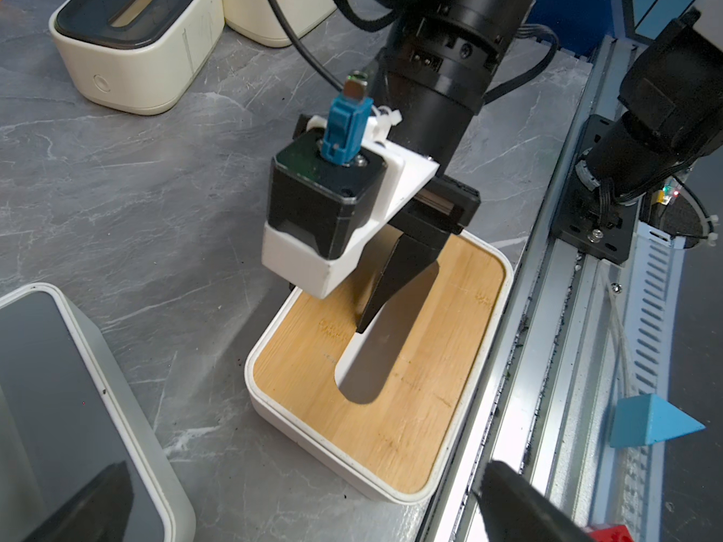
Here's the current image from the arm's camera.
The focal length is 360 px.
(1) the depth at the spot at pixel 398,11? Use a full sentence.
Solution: Measured from the camera, the spot at pixel 398,11 is 18 cm away.
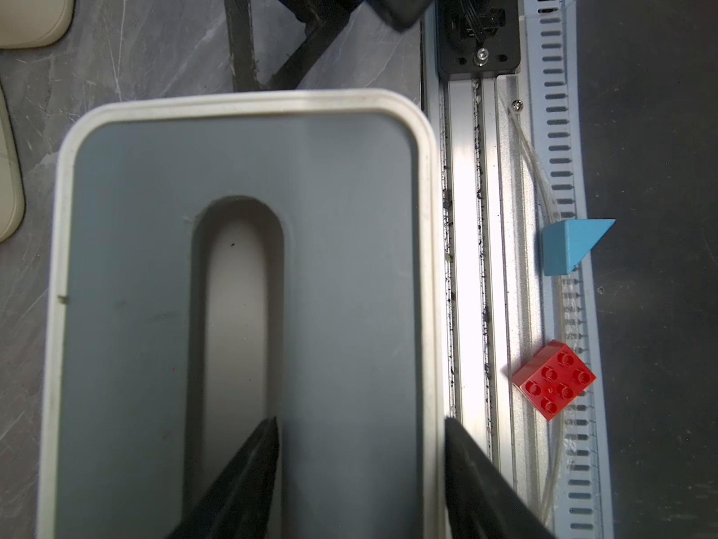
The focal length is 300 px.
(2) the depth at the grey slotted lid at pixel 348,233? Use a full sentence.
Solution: Measured from the camera, the grey slotted lid at pixel 348,233 is 9 cm away.
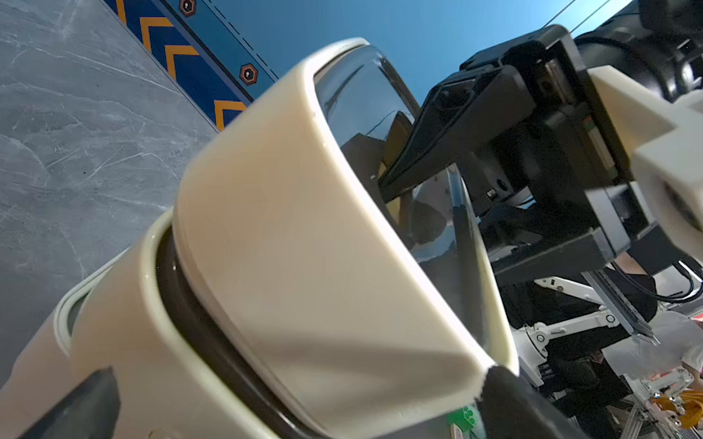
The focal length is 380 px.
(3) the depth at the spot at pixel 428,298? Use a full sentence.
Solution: Measured from the camera, the spot at pixel 428,298 is 10 cm away.
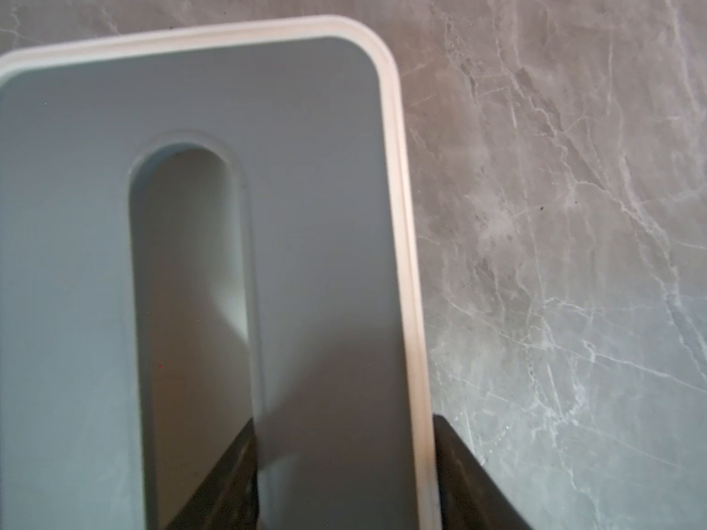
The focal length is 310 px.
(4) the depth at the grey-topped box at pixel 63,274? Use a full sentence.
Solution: Measured from the camera, the grey-topped box at pixel 63,274 is 8 cm away.
